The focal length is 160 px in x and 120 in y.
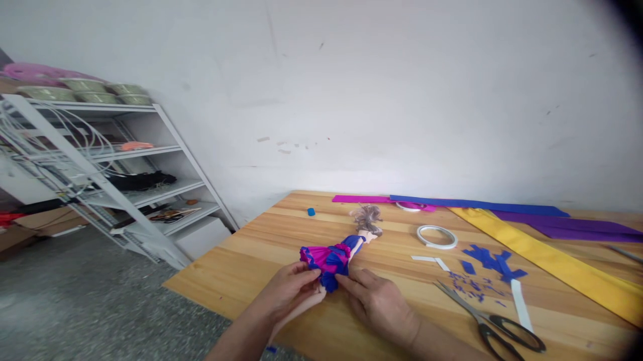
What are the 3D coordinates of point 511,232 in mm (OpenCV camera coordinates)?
(500, 194, 433)

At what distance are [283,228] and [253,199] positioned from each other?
641 mm

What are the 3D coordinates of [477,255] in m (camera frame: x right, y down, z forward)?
(0.355, 0.244, 0.379)

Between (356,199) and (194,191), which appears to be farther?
(194,191)

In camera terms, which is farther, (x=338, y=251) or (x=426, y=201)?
(x=426, y=201)

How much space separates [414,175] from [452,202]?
7.49 inches

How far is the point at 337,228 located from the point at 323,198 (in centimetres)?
23.3

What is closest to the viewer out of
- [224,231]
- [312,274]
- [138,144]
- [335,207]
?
[312,274]

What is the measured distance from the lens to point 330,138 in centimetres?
65.5

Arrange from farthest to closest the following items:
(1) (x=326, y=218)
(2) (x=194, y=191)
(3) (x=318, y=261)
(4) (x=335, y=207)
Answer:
(2) (x=194, y=191), (4) (x=335, y=207), (1) (x=326, y=218), (3) (x=318, y=261)

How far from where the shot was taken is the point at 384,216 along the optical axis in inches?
22.01

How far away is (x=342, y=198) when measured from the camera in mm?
712

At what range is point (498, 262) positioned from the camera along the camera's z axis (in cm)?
35.7

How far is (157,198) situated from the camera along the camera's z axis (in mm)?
839

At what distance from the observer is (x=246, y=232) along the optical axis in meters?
0.540

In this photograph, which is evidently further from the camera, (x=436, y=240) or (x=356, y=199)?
(x=356, y=199)

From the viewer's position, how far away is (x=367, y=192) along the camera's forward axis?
71.8 centimetres

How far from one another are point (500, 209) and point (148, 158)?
1994 mm

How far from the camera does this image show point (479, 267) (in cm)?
34.8

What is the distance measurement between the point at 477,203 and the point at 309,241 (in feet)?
2.001

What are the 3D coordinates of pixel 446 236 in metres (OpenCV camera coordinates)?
(0.322, 0.210, 0.436)

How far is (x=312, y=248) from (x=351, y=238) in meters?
0.104

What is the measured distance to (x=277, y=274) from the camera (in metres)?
0.276
